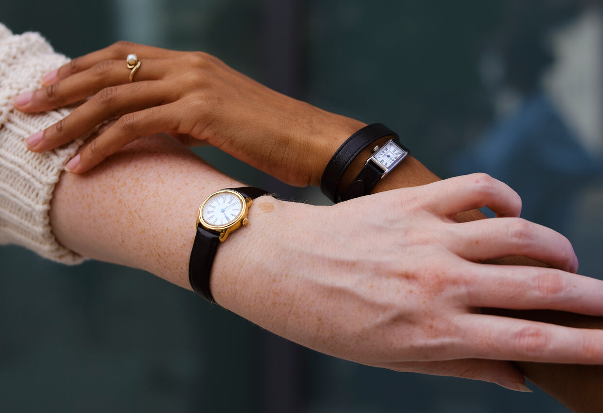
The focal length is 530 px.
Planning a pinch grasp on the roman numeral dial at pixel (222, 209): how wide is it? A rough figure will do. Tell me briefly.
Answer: About 2 centimeters, judging by the image.
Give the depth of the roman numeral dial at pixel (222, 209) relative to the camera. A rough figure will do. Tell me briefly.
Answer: 24 centimeters.
